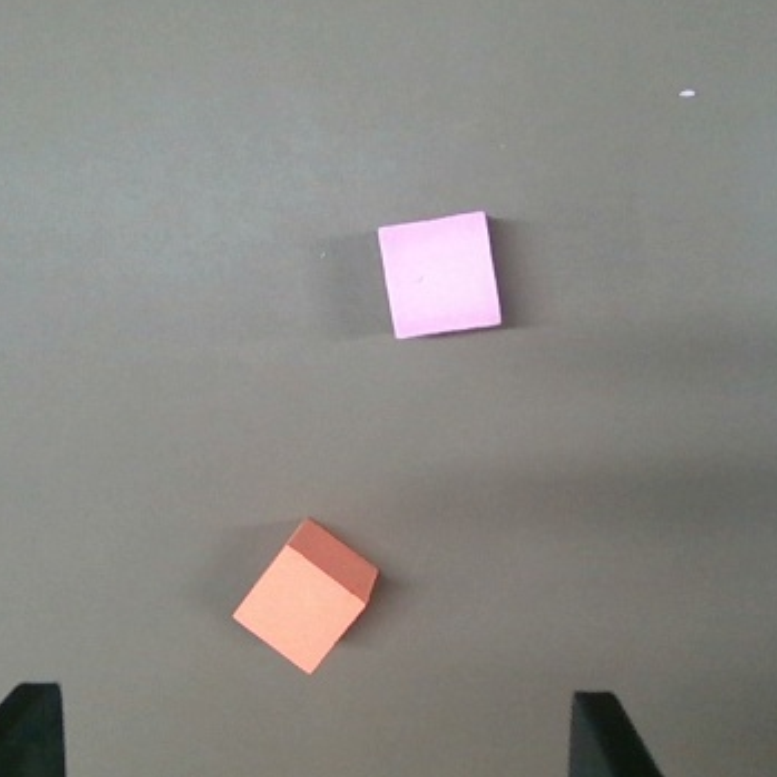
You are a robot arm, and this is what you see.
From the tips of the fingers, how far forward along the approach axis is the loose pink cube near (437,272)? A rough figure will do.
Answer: ~33 centimeters
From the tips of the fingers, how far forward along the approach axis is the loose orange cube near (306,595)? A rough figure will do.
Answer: ~35 centimeters
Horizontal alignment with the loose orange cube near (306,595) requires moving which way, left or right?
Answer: Left
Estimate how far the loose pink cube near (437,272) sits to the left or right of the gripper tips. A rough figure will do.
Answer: Right by 5 centimeters
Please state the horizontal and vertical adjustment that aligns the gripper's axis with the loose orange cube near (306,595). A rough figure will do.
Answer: Left by 3 centimeters and down by 8 centimeters
